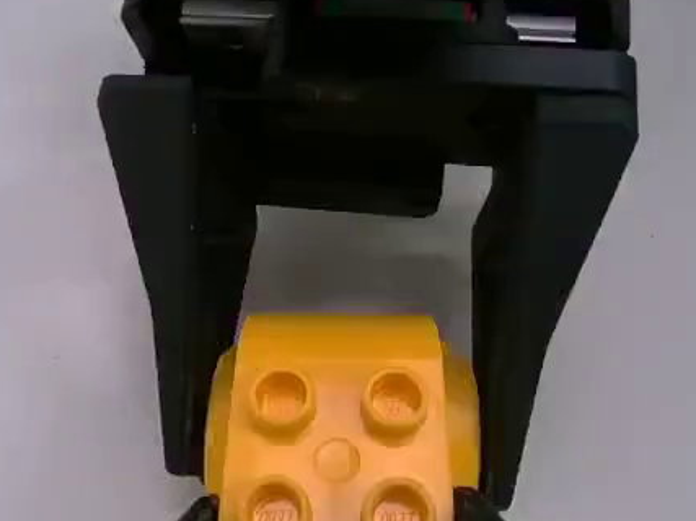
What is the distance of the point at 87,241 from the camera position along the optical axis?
0.20 m

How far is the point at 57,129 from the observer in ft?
0.76

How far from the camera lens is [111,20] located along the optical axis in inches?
11.19

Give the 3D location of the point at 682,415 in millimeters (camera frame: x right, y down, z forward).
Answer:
(86, 40, 163)

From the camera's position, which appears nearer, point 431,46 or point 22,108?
point 431,46

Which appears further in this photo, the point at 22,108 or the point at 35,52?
the point at 35,52

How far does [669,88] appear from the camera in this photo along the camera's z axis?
0.848 ft

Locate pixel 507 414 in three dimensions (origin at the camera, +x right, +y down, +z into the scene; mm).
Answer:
(30, 29, 121)

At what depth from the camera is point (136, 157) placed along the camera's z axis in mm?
122

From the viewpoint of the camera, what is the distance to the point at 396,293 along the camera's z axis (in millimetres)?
187

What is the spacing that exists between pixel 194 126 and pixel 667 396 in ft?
0.45

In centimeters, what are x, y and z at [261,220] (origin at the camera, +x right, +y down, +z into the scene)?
(-2.8, -1.3, 20.5)

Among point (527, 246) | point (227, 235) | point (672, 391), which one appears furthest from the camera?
point (672, 391)

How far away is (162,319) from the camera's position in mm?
124

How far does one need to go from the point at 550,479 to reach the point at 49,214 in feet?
0.56

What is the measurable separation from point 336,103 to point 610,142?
0.05 meters

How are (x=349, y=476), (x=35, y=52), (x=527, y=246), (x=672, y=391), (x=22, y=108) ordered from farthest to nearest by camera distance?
1. (x=35, y=52)
2. (x=22, y=108)
3. (x=672, y=391)
4. (x=527, y=246)
5. (x=349, y=476)

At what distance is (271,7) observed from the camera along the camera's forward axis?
124mm

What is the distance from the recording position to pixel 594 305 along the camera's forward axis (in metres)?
0.19

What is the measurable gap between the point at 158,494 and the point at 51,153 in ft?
0.45

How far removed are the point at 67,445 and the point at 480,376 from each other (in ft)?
0.33

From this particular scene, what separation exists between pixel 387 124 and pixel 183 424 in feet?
0.25

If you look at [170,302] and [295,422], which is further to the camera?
[170,302]
